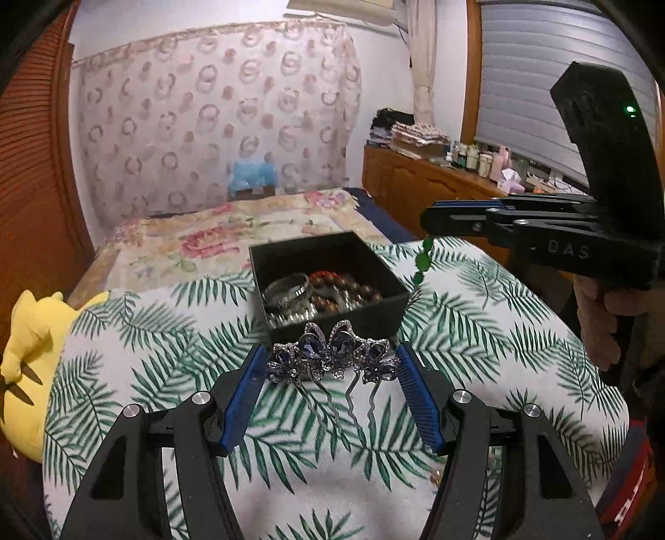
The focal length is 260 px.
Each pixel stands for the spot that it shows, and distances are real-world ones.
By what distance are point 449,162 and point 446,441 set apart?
184.6 centimetres

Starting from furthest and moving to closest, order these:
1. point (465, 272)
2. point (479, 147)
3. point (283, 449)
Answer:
point (479, 147) → point (465, 272) → point (283, 449)

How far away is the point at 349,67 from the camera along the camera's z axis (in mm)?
1541

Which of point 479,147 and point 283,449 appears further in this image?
point 479,147

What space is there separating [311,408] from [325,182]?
2.124 meters

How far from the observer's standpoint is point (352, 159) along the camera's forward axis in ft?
6.876

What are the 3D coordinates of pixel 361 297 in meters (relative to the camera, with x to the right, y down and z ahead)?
(0.032, 0.016, 0.278)

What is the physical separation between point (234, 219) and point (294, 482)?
120.2 cm

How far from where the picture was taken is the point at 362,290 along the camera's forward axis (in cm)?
27.8

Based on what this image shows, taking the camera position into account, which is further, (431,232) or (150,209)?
(150,209)

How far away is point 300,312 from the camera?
245 millimetres

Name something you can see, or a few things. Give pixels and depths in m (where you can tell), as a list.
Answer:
- green bead string (422, 262)
- wooden dresser (424, 183): 1.548 m
- palm-leaf cloth (137, 366): 0.197 m
- black open box (357, 305)
- yellow plush toy (29, 349)
- floral bedspread (216, 237): 1.015 m

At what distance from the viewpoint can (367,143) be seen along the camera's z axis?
2059 millimetres

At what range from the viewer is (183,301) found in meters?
0.279

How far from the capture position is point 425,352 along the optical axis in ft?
0.793

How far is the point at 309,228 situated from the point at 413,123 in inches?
58.59

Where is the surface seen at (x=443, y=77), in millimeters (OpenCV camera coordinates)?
(905, -1677, 1424)

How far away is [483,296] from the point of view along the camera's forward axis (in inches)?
12.38
